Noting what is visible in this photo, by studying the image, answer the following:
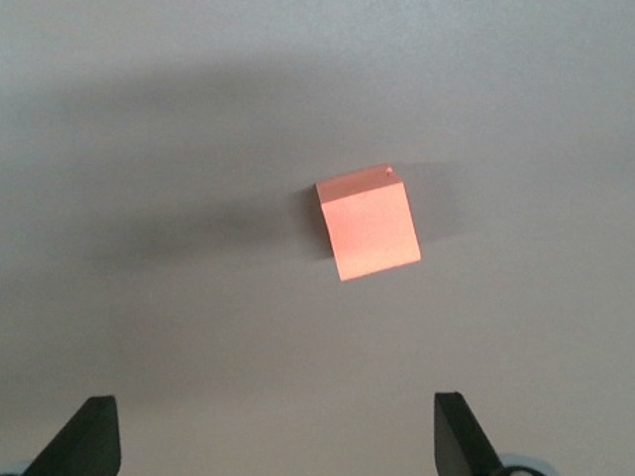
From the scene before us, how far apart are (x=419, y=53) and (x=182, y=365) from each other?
32.4cm

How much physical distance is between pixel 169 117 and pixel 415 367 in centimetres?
29.7

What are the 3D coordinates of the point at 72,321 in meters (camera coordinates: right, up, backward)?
(-0.206, -0.070, -0.453)

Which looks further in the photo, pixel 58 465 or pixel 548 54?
pixel 548 54

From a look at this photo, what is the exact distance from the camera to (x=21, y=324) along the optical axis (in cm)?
45.2

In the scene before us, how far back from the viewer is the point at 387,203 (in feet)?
1.198

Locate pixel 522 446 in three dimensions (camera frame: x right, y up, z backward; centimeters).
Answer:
(19.4, -19.7, -51.9)

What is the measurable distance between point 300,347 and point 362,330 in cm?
5.6

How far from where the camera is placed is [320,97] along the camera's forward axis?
1.302ft

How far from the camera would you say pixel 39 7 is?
366mm

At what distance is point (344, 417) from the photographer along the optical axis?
1.635 feet

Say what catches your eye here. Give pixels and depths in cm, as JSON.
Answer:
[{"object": "orange block", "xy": [368, 228], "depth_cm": 37.1}]

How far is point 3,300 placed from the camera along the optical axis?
1.456 ft

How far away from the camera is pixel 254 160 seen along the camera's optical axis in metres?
0.411

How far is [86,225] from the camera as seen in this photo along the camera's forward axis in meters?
0.424

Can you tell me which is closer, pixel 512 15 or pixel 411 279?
pixel 512 15

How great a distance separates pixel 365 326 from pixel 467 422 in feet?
1.102
